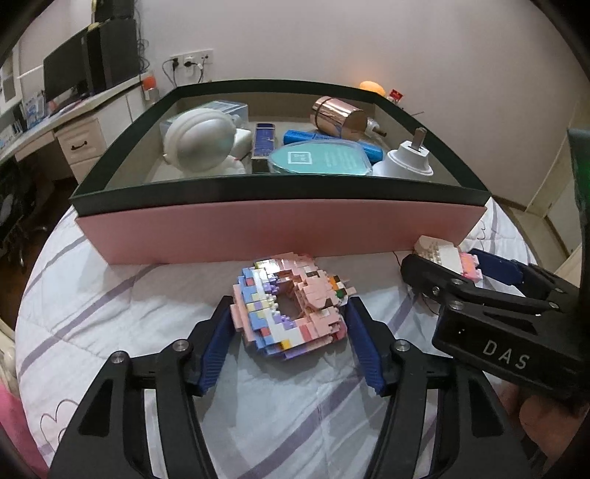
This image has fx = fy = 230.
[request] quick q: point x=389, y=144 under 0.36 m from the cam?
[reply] Yes.
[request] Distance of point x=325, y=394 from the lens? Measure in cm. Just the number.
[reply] 9.0
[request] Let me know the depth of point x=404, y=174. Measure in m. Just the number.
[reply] 0.136
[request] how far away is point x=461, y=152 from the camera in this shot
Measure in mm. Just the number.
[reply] 1273
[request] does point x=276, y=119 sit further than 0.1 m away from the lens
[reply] Yes.
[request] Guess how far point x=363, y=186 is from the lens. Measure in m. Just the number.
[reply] 0.104
